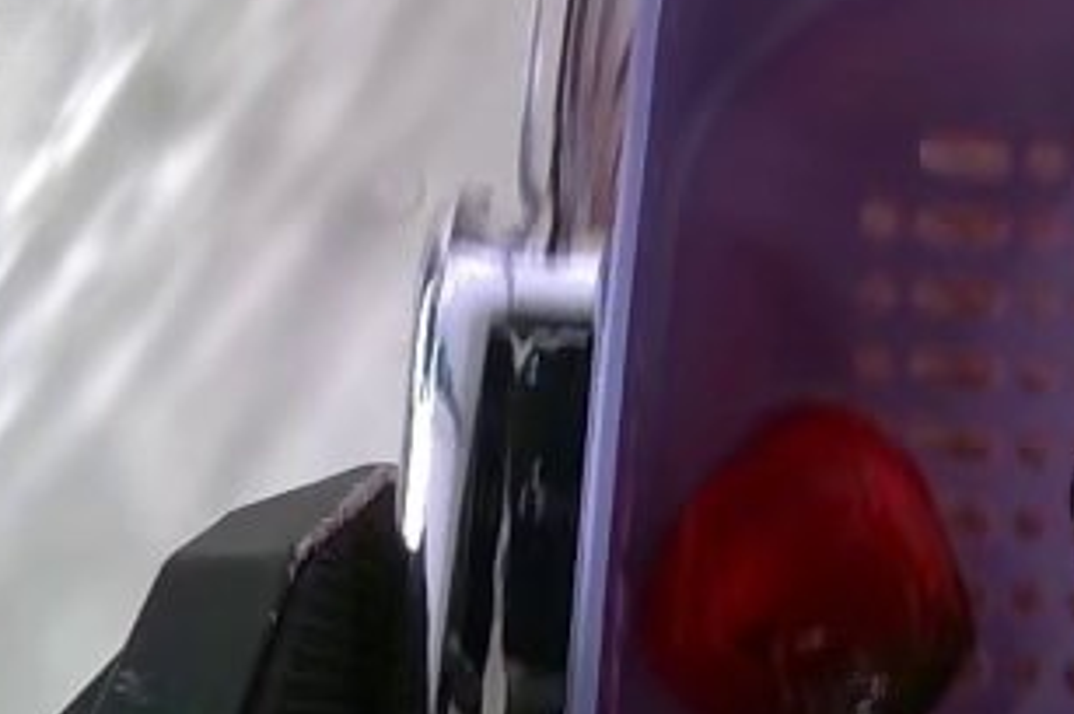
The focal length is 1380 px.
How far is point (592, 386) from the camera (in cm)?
8.4
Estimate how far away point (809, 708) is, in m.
0.117
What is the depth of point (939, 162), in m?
0.138
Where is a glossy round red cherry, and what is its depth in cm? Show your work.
Location: (806, 621)
Edge pixels: (703, 483), (928, 708)
Apparent size = √((928 - 703)² + (708 - 483)²) = 318 px
Physical size ≈ 2.8 cm
Depth = focal length × physical size / apparent size = 1380 × 2.8 / 318 = 12.2 cm
